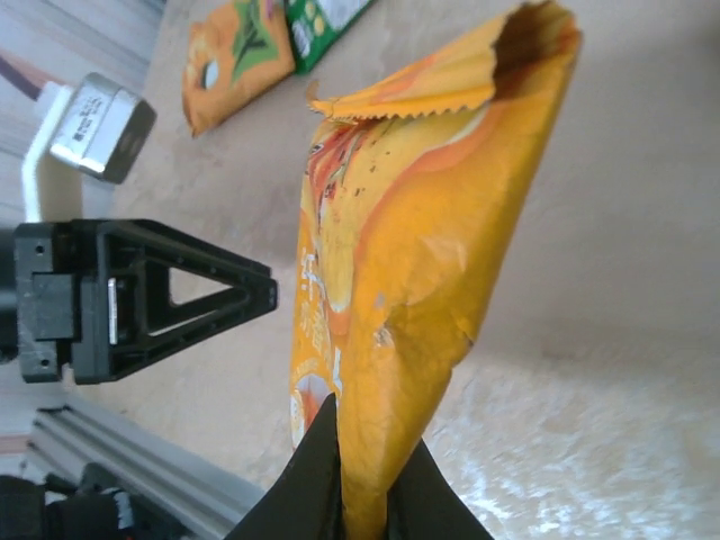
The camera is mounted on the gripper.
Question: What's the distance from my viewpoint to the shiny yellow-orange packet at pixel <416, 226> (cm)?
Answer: 6.6

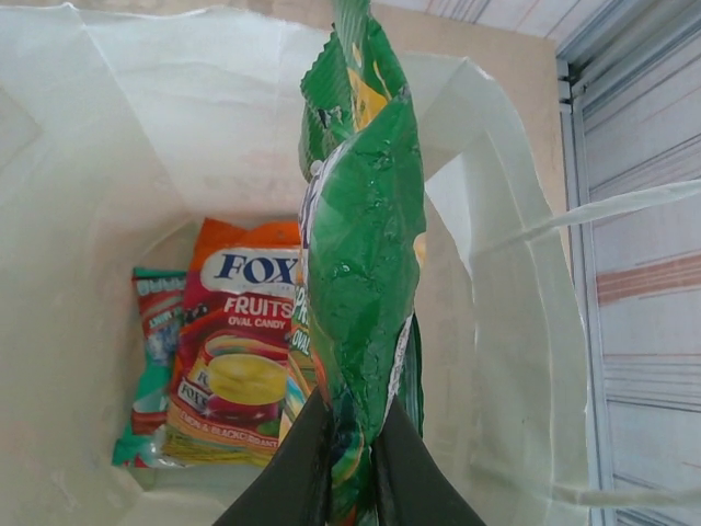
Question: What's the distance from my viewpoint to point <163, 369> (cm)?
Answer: 29.6

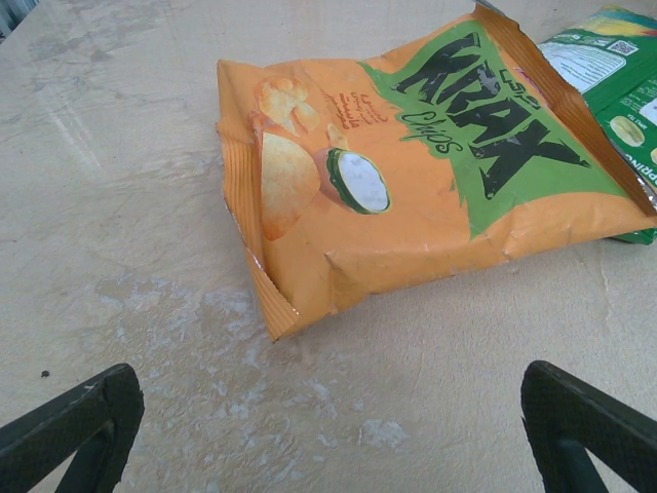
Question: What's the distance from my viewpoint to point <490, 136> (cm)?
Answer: 17.6

